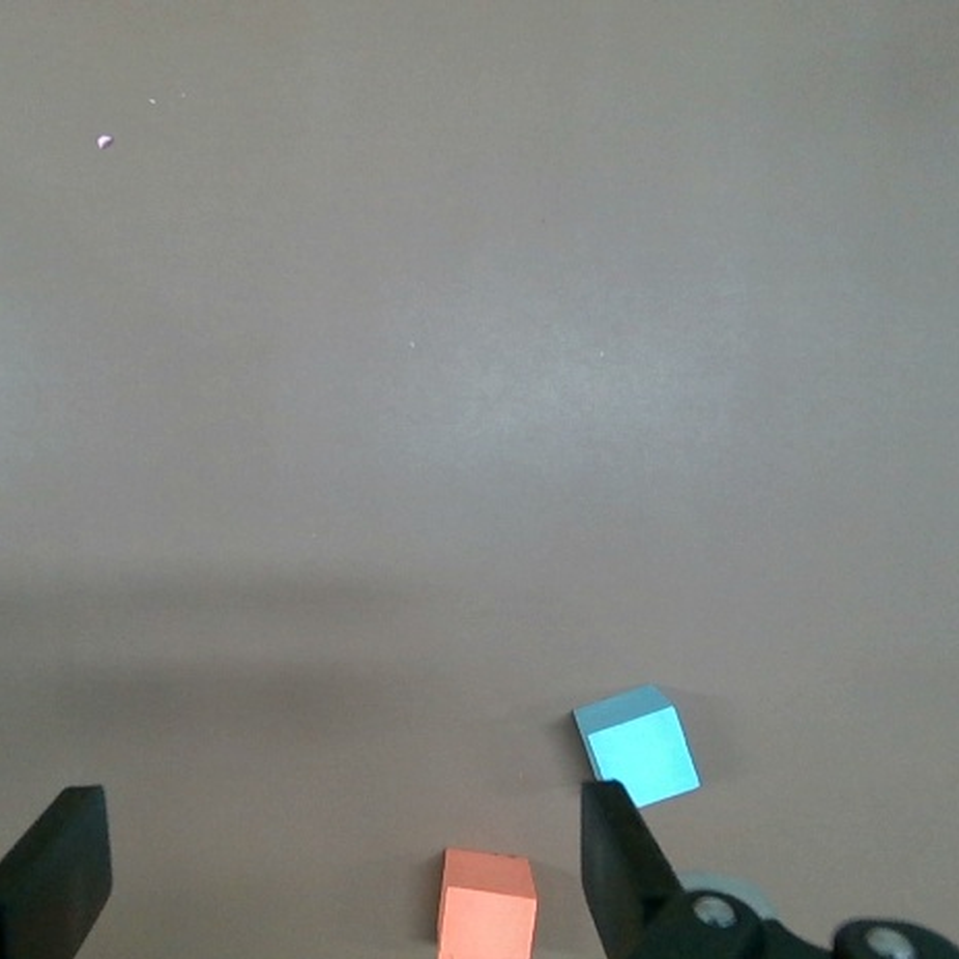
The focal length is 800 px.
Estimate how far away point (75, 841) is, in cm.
13.4
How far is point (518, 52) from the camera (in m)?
0.572
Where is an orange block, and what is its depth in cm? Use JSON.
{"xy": [489, 912], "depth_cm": 54.7}
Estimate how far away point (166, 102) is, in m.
0.583
